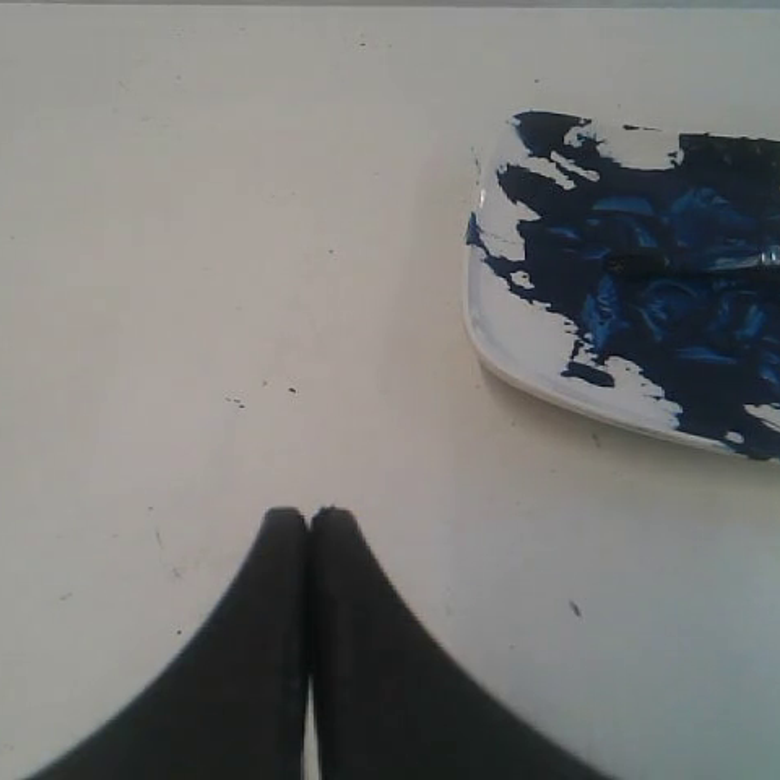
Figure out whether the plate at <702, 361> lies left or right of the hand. right
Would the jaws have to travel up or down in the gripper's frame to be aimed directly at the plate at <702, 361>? down
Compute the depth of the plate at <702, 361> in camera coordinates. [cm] 33 cm
